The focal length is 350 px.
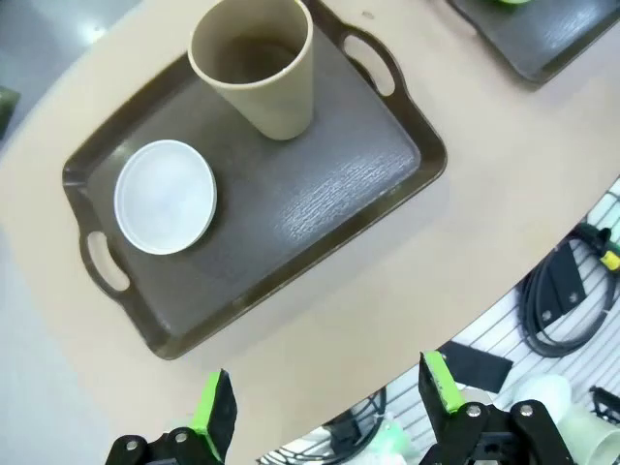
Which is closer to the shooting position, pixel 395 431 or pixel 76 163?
pixel 76 163

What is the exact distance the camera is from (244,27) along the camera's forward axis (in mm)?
245

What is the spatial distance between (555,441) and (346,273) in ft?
0.992

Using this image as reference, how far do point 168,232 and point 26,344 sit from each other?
0.276 m

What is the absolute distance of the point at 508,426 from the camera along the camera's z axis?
0.081 m

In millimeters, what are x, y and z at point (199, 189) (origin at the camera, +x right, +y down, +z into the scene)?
(-107, -51, 344)

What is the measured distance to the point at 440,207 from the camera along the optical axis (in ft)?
1.215

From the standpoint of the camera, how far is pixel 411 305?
0.370 m

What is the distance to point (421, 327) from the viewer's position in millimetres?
371

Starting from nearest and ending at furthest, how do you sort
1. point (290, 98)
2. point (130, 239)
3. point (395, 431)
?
point (290, 98), point (130, 239), point (395, 431)

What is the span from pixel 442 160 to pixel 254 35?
229 millimetres

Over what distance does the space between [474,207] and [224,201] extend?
0.915 feet

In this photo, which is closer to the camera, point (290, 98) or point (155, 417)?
point (290, 98)

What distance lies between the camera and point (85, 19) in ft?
1.169

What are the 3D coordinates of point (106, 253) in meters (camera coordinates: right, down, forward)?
(-0.225, 0.015, 0.355)

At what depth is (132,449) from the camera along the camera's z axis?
0.083m

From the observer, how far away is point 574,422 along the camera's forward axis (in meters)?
0.388

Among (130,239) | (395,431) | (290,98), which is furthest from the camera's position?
(395,431)

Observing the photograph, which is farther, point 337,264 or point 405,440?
point 405,440

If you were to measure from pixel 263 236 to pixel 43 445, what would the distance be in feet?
1.584

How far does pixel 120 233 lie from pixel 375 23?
0.387m

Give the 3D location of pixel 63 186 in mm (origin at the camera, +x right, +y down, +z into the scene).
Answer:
(-290, -64, 351)

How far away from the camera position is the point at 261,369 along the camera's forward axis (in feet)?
1.197
